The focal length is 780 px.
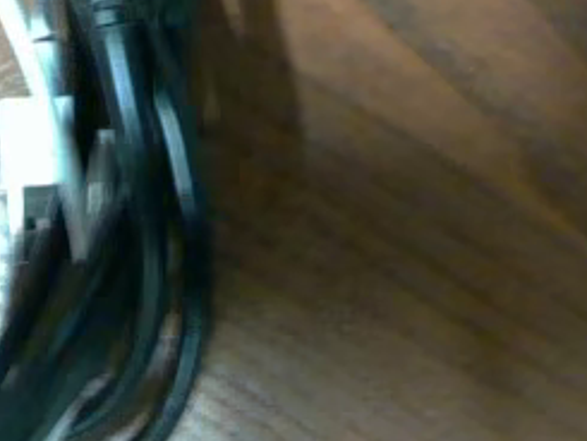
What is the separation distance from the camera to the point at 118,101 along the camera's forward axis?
102mm

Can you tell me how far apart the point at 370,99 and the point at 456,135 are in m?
0.015

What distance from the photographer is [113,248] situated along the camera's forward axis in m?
0.113

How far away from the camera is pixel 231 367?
12.7cm

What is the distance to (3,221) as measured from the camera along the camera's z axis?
123 mm

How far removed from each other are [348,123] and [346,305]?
2.9 centimetres

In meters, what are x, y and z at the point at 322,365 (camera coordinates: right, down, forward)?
(0.004, 0.023, 0.128)

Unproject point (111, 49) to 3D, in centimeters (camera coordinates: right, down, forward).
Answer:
(-2.4, -2.2, 9.9)

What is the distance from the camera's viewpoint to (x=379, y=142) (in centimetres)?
12.4

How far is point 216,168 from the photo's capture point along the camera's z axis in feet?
0.405

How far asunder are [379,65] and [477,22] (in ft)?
0.055

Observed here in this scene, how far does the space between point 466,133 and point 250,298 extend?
0.043 metres

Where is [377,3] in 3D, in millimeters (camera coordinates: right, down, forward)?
(13, -34, 122)

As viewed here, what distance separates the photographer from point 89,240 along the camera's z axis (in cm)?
11.2

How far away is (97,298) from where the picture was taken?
0.374 feet

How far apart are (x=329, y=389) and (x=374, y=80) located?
5.0 centimetres

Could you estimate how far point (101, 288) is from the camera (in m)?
0.114

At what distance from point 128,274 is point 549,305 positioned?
6.7cm
